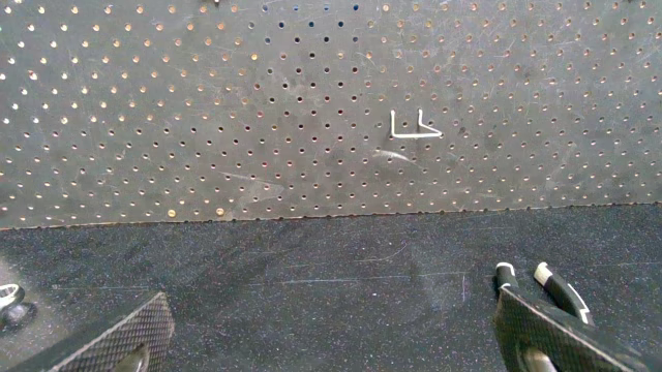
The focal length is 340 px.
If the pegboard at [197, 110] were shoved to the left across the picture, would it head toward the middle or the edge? the edge
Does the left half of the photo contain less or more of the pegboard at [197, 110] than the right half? more
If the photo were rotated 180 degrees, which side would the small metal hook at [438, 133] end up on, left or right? left
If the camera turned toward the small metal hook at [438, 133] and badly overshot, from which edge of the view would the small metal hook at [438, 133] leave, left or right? left
